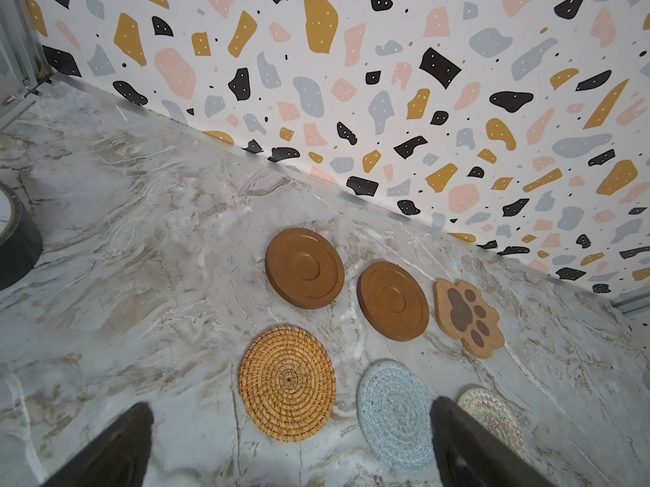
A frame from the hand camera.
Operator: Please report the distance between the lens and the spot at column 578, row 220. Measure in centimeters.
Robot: 56.9 cm.
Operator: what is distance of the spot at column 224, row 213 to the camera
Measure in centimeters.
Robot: 37.1 cm.
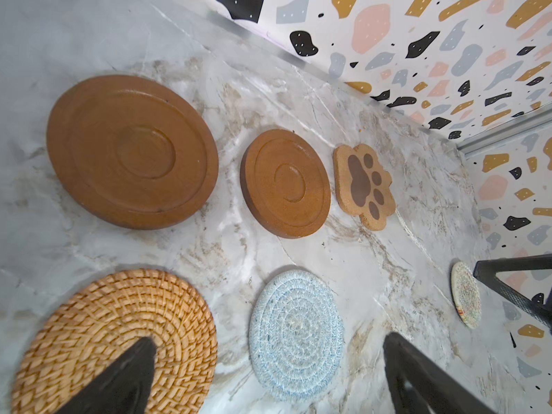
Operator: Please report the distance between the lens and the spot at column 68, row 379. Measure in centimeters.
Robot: 12.0 cm.
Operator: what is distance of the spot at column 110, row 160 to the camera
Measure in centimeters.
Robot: 15.5 cm.
